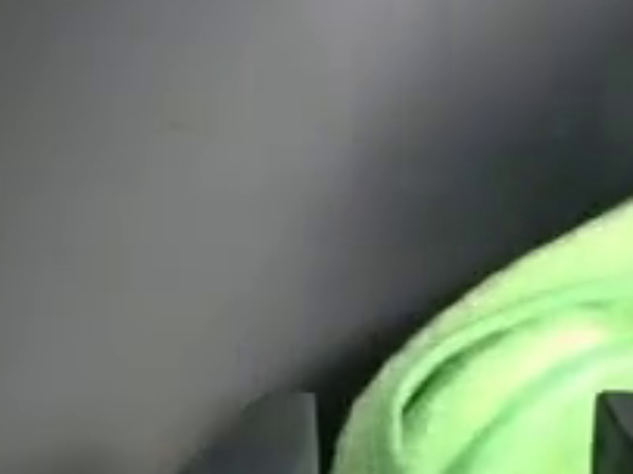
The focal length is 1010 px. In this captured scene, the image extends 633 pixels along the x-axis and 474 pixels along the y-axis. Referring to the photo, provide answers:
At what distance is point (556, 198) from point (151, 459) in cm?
9.5

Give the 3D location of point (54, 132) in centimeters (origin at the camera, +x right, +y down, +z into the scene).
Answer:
(-3.8, -1.5, 14.9)

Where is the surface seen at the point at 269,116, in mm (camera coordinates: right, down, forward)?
(-8, -20, 168)

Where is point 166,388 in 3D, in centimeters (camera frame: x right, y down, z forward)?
(-2.1, 2.2, 14.5)

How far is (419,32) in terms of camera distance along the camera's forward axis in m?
0.189

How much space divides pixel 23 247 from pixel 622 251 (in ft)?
0.351

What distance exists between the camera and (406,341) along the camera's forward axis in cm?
16.4

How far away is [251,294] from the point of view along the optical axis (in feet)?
0.510

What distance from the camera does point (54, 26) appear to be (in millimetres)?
155

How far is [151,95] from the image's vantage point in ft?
0.521

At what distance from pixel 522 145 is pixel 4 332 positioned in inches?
4.06

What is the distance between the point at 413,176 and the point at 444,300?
0.075 feet

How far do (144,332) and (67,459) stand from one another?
0.069 ft

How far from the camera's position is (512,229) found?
18.5 centimetres

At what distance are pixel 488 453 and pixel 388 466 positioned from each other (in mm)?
20

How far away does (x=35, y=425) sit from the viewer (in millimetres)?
134

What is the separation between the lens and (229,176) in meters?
0.160

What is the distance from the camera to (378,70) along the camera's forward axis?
0.181 metres
